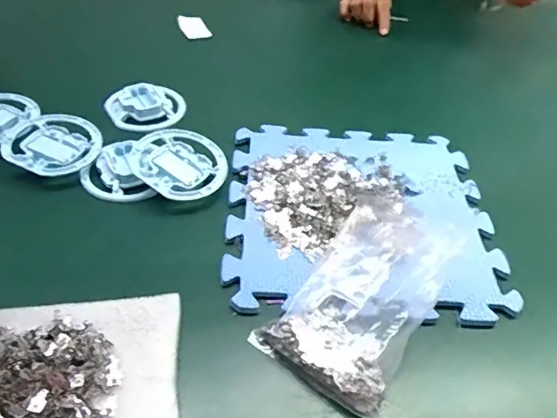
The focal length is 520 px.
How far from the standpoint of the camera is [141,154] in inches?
23.93

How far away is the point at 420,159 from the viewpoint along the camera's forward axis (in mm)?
664

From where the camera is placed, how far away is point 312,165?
63.0cm

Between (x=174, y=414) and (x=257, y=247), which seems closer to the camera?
(x=174, y=414)

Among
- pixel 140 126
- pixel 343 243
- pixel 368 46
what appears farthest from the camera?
pixel 368 46

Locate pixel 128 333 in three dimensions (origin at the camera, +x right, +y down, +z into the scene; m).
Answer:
(-0.129, 0.108, 0.447)

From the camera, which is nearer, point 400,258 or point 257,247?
point 400,258

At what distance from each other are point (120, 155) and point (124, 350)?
0.28m

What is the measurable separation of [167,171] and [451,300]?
343 mm

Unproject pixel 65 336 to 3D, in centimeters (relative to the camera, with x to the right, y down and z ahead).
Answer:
(-17.5, 10.5, 42.2)

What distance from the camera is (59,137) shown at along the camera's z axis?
66.2 cm

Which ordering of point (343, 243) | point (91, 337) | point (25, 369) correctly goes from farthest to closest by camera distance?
1. point (343, 243)
2. point (91, 337)
3. point (25, 369)

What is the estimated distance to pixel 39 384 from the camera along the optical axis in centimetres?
38.9

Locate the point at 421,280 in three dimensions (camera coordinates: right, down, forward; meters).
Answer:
(0.124, 0.062, 0.453)

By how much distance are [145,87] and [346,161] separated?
0.32 m

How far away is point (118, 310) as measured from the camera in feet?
1.52

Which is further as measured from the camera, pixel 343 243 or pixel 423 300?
pixel 343 243

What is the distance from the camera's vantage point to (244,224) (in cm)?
55.6

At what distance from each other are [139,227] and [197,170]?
95mm

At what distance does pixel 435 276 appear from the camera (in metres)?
0.45

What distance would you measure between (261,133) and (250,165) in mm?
74

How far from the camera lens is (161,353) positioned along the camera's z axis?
430 millimetres

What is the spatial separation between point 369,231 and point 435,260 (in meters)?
0.08
